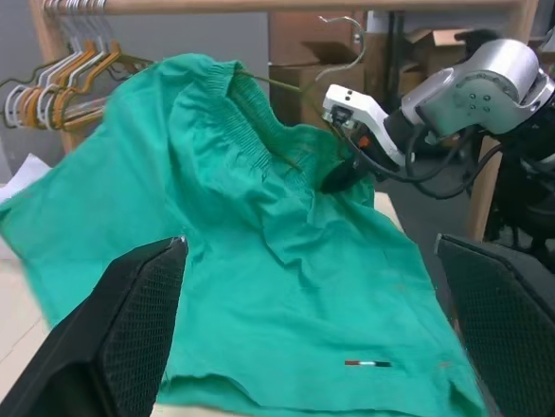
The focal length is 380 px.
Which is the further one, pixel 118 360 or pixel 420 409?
pixel 420 409

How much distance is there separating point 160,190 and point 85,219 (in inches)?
4.06

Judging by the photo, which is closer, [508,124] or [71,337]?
[71,337]

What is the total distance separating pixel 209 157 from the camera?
0.408 meters

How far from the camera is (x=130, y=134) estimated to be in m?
0.392

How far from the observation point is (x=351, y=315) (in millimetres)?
330

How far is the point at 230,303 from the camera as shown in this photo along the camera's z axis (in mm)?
341

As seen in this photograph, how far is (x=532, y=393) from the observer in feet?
0.214

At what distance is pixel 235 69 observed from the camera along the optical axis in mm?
401

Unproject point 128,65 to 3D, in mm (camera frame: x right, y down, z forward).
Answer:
(-279, -267, 697)

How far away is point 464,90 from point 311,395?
0.289 m

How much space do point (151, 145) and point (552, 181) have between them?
16.10 inches

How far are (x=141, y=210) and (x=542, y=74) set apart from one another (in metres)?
0.411

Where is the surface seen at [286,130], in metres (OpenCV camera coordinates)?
(0.010, -0.091, 0.436)

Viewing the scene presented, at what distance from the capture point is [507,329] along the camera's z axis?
0.236 feet

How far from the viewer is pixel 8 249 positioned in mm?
455

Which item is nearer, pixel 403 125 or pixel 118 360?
pixel 118 360
